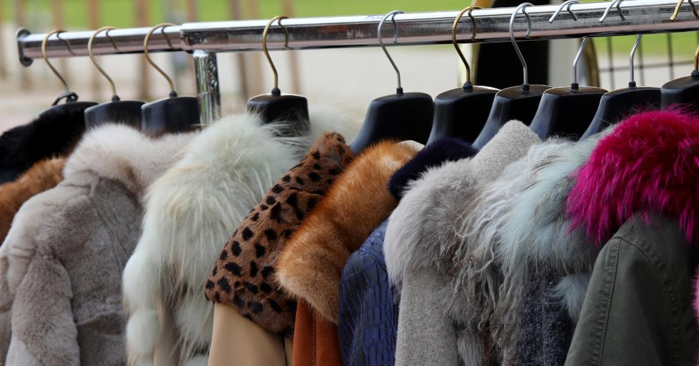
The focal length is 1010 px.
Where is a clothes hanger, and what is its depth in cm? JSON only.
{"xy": [395, 108], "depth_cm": 122.4}
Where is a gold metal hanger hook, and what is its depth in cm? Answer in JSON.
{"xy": [267, 52], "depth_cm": 128.3}
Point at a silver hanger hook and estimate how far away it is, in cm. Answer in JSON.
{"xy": [395, 41], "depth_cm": 119.4}
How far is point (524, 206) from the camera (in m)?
0.931
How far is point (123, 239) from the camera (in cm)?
132.7
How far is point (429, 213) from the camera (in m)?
0.992
